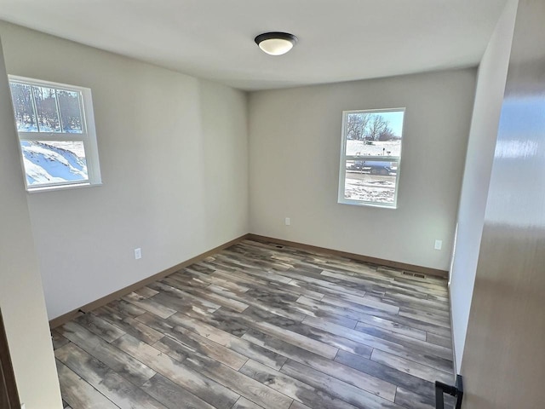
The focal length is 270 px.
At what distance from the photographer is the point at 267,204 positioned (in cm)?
452

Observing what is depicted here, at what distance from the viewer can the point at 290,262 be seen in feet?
12.4

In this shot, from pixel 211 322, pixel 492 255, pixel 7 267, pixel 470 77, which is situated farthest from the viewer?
pixel 470 77

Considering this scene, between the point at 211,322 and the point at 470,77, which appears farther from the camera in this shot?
the point at 470,77

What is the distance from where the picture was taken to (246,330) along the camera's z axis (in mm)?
2361

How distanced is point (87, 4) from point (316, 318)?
291 cm

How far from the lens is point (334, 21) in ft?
6.13

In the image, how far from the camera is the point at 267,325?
243cm

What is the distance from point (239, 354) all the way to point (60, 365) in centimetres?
128

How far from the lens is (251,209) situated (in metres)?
4.71

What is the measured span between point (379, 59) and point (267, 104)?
6.25 ft

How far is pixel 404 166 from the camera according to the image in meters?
3.37

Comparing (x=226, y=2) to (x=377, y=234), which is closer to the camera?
(x=226, y=2)

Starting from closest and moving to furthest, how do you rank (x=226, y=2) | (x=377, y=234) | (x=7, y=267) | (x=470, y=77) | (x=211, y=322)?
(x=7, y=267) < (x=226, y=2) < (x=211, y=322) < (x=470, y=77) < (x=377, y=234)

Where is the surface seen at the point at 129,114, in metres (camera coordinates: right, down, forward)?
(-1.46, -0.92, 2.76)

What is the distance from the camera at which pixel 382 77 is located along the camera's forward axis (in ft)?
10.9

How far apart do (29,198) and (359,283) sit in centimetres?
328

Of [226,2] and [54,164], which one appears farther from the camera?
[54,164]

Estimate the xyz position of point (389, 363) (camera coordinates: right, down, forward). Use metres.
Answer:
(0.86, 1.17, 1.99)

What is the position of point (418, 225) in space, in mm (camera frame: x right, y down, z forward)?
(1836, 262, 3406)

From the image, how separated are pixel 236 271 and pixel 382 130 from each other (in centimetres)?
262

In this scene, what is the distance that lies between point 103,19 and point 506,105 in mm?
2367

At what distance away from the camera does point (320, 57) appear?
2.59 meters
